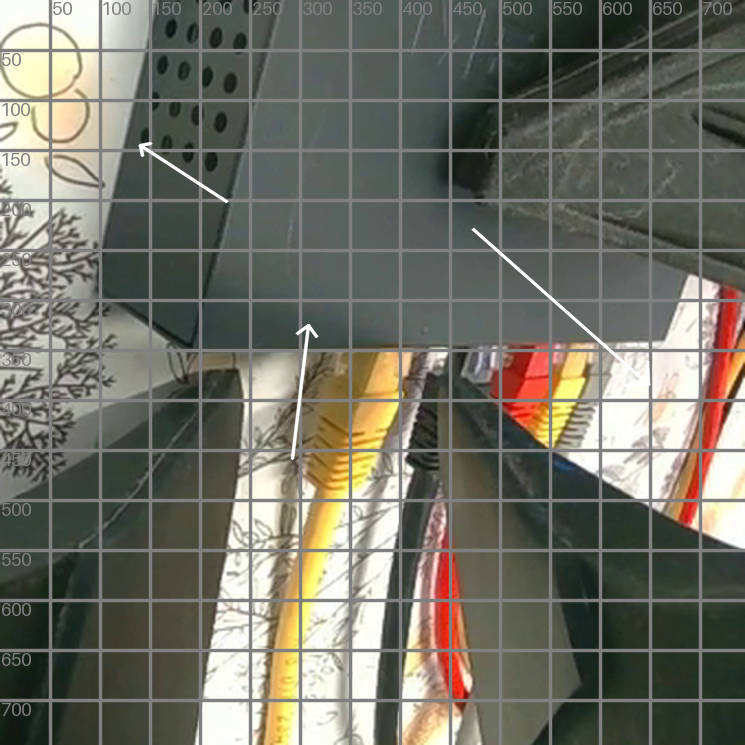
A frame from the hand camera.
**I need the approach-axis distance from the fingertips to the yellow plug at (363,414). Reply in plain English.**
The axial distance from the jaws to the yellow plug at (363,414) is 0.8cm.

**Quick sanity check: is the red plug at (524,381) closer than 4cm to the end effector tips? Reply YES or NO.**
NO

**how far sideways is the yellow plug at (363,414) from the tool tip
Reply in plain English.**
The lateral move that lines the hand up with the yellow plug at (363,414) is 0.6cm to the right.

